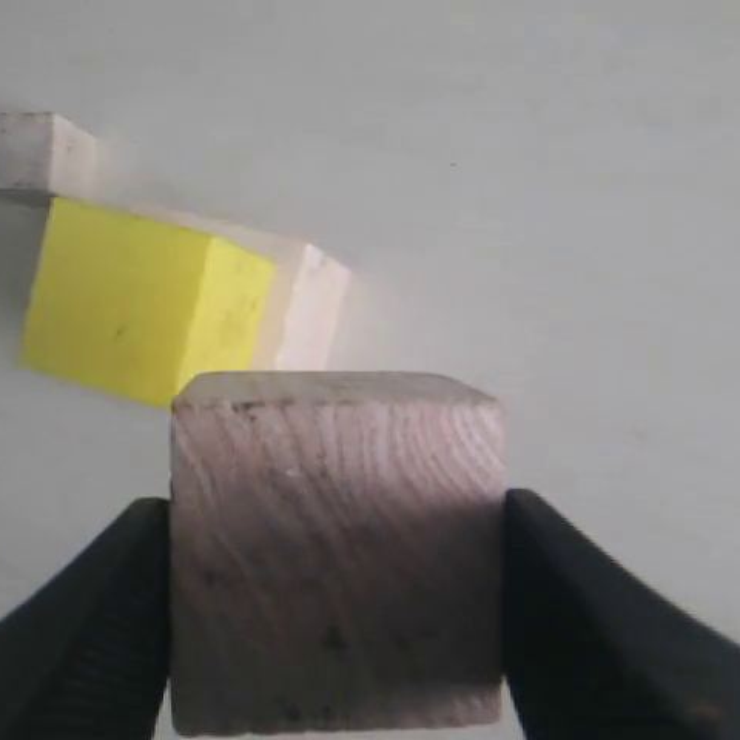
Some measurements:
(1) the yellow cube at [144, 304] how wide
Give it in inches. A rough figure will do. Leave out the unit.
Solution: 2
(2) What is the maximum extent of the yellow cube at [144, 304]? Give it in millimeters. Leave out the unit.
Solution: 82
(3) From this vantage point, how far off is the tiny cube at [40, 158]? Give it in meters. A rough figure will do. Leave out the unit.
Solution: 0.37
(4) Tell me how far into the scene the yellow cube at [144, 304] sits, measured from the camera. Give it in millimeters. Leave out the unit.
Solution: 244
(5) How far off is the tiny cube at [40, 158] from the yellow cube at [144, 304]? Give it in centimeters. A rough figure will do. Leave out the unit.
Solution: 17
